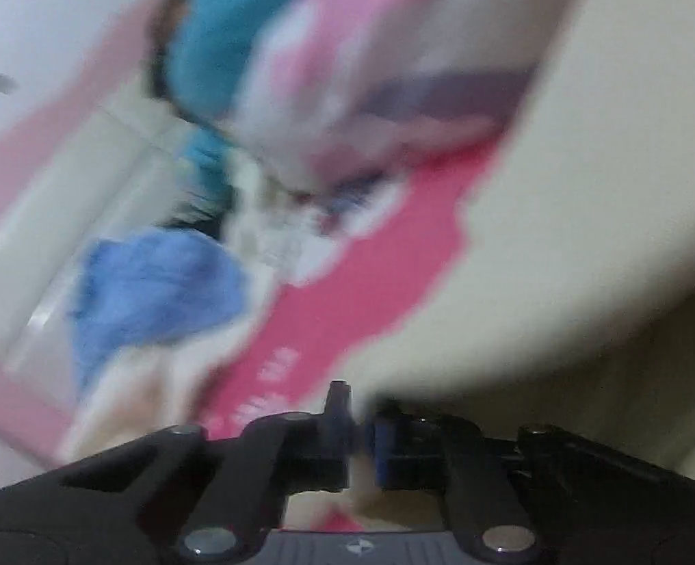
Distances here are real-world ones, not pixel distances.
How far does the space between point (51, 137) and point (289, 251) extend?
0.891 meters

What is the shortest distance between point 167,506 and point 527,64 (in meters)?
0.360

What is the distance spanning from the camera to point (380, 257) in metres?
0.423

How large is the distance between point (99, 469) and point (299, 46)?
409mm

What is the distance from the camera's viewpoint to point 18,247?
99.2 centimetres

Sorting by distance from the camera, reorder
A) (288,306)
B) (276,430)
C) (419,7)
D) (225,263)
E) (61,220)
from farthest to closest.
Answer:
(61,220)
(225,263)
(288,306)
(419,7)
(276,430)

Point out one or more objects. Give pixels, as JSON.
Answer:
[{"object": "sweatshirt", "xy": [673, 226]}]

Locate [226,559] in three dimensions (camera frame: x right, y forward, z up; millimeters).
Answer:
(-15, 54, -34)

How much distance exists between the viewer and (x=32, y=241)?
1010 mm

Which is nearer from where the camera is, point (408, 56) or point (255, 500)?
point (255, 500)

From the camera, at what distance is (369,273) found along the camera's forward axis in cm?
42.1

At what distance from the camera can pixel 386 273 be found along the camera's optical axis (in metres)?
0.399

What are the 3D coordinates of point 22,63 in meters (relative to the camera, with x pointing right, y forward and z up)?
(-0.894, 1.078, 0.584)

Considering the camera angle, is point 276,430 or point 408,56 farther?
point 408,56

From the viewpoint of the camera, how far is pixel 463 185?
1.280ft

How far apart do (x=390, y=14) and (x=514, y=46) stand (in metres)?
0.090

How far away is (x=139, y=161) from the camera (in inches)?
46.49

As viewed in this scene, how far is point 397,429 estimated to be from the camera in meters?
0.095
